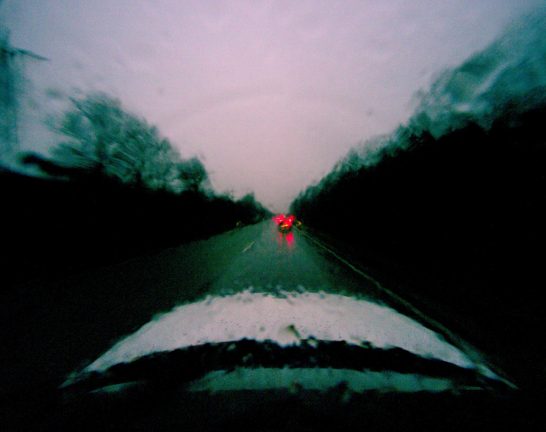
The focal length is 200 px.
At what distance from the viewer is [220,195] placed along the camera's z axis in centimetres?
4086

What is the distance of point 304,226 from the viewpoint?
30719mm

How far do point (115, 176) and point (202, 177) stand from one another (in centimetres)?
2035

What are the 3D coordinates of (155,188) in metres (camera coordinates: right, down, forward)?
(-11.27, -2.44, 19.02)

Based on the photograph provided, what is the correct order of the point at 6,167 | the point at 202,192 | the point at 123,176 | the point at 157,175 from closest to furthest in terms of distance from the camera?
the point at 6,167
the point at 123,176
the point at 157,175
the point at 202,192

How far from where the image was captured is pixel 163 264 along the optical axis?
675 cm

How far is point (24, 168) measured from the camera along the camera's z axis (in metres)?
8.65

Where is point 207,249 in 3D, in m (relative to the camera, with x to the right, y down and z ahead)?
(-3.38, 1.66, 10.01)

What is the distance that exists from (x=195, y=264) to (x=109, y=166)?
649 inches

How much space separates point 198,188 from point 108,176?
67.1 feet

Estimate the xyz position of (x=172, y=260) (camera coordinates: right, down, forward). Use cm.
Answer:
(-382, 164, 747)

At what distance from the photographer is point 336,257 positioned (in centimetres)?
786

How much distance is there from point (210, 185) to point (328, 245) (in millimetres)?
32493

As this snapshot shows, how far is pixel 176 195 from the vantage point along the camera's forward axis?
920 inches

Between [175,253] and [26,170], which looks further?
[26,170]

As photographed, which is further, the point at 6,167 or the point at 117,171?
the point at 117,171

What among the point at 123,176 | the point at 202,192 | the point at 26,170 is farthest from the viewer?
the point at 202,192

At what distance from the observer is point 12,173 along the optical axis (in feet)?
28.2

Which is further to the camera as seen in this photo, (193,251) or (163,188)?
(163,188)

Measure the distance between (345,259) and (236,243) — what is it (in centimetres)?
702

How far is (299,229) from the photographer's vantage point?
31146mm

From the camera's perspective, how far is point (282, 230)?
2387cm

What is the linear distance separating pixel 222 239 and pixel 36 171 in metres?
9.97
